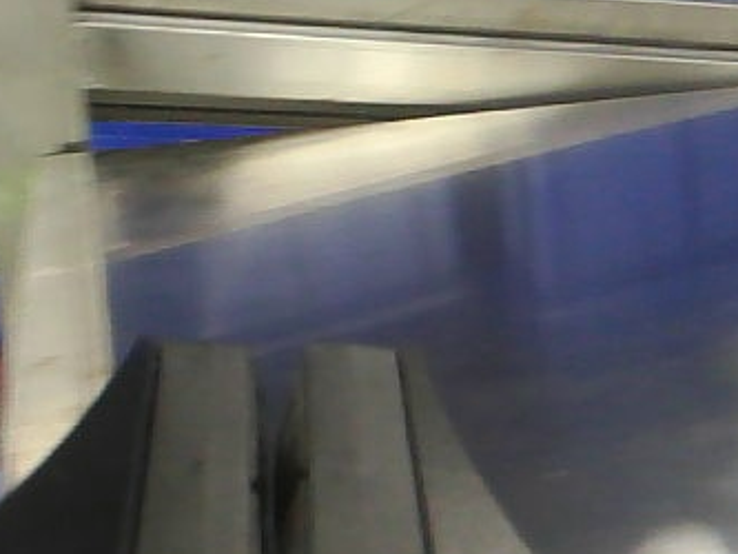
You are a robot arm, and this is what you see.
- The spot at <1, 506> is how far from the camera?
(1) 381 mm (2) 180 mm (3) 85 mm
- 3
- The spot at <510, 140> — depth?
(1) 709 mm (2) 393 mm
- 1
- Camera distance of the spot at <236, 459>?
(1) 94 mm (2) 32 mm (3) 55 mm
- 1
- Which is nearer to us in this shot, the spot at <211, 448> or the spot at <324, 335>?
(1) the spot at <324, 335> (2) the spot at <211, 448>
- 2
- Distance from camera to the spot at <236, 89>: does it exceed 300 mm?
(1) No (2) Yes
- 2
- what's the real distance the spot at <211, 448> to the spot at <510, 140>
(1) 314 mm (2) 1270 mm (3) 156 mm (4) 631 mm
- 4
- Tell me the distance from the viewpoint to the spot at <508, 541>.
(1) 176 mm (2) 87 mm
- 2
